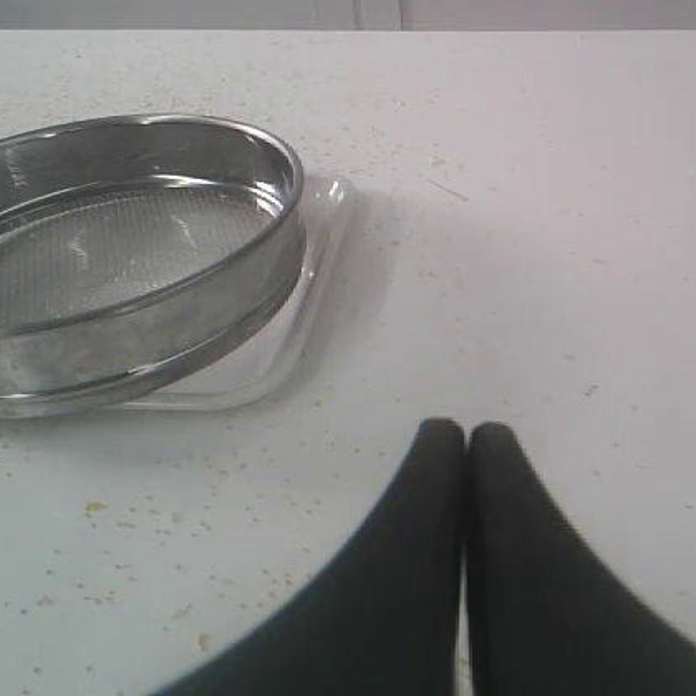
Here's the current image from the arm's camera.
How far must I translate sideways so my jaws align with the tray seen at x=312, y=290?
(1) right by 7.5cm
(2) left by 7.5cm
2

Sideways, where's the sieve seen at x=120, y=257 compared to the fingertips?
(1) left by 18.4cm
(2) right by 18.4cm
1

Tell me how much farther the gripper must advance to line up with the tray seen at x=312, y=290.
(1) 18.2cm
(2) 28.2cm
(3) 11.7cm
(4) 7.5cm
2

How far to go forward till I'm level with the sieve seen at x=120, y=257?
(1) 62.9cm
(2) 32.0cm
2

